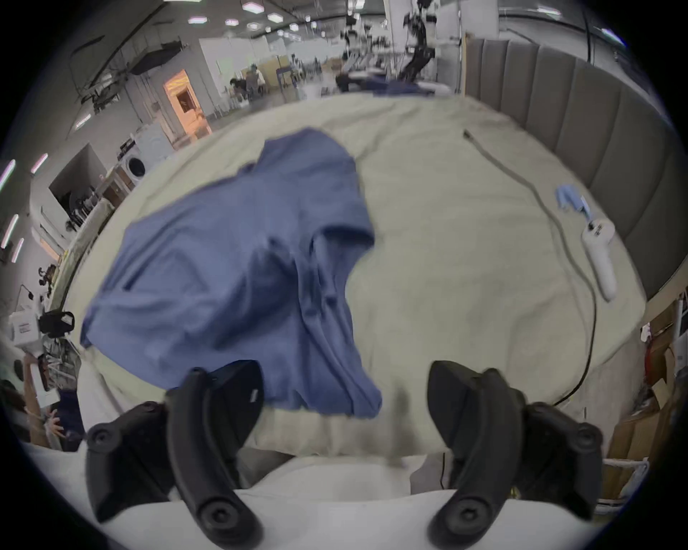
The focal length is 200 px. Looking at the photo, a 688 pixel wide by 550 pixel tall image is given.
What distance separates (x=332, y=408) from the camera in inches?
5.29

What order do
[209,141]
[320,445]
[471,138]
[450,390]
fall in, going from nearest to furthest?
[450,390], [320,445], [471,138], [209,141]

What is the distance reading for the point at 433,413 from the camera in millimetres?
94

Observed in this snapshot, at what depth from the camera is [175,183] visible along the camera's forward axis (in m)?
0.453

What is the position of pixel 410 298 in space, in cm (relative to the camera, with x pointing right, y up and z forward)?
(6.1, -2.1, 18.1)

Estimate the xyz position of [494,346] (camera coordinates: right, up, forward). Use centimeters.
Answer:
(13.5, -6.4, 14.4)

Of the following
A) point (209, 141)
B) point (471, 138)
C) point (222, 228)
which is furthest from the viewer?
point (209, 141)

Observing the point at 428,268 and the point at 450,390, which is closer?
the point at 450,390

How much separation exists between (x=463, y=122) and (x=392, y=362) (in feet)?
2.196

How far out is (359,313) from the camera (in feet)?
0.592

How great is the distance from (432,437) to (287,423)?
0.385 ft

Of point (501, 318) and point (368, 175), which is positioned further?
point (368, 175)

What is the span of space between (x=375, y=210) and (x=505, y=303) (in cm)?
18.5

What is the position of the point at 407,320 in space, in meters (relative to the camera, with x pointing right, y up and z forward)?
(0.056, -0.039, 0.171)

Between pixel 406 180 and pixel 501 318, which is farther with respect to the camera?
pixel 406 180

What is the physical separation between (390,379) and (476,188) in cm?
29.6

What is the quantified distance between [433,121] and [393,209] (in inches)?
17.11

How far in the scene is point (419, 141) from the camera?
0.347 m

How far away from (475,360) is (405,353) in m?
0.064

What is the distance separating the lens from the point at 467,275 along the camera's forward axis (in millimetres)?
184

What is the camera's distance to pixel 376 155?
322 millimetres

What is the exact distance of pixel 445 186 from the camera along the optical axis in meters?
0.261

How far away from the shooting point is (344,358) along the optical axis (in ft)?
0.489
